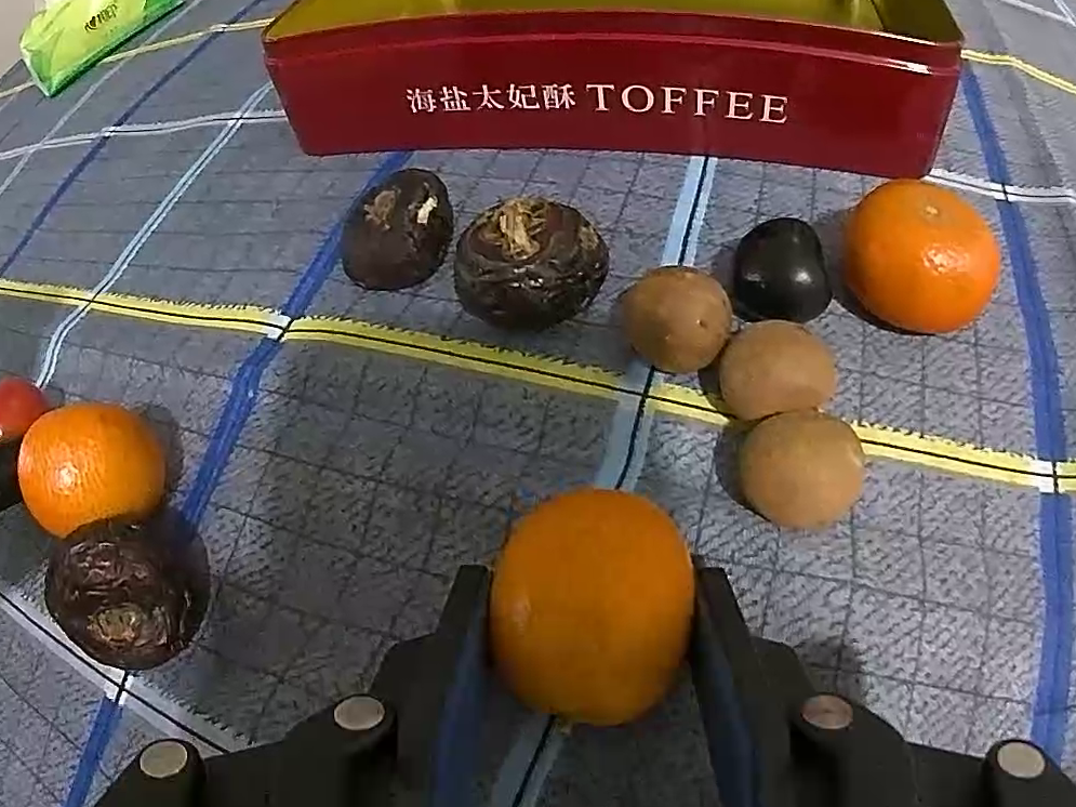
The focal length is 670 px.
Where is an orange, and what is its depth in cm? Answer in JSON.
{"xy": [592, 604], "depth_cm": 10.0}
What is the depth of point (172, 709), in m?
0.12
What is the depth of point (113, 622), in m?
0.11
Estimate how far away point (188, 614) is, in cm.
12.4
